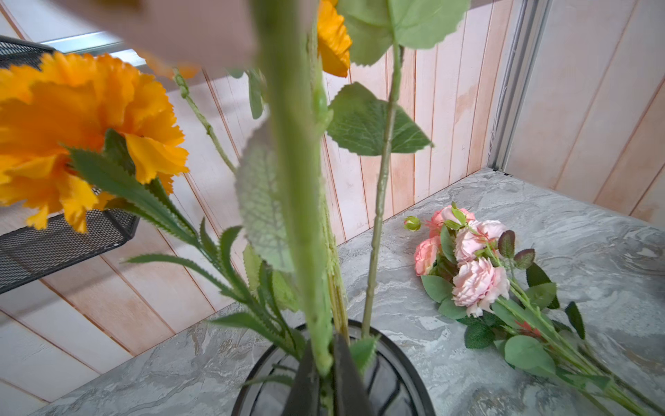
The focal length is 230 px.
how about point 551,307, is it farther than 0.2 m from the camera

yes

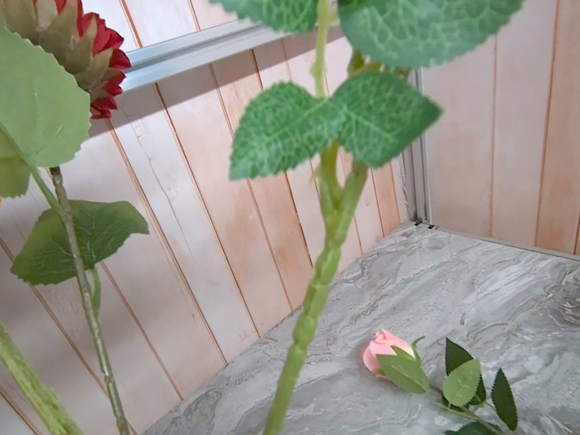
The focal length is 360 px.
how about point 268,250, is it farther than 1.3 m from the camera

no

